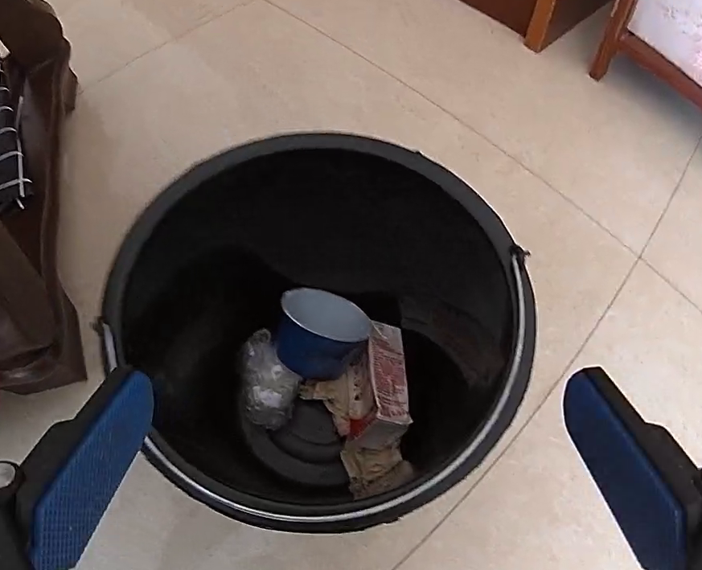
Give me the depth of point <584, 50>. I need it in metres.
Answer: That's 0.753 metres.
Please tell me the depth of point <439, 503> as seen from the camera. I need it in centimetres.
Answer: It's 43.5 centimetres away.
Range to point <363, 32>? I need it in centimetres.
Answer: Close to 73.6 centimetres.
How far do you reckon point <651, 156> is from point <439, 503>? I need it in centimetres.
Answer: I'd say 59.0 centimetres.
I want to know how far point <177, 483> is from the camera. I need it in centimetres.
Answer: Roughly 21.5 centimetres.
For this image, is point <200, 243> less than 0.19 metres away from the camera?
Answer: No.
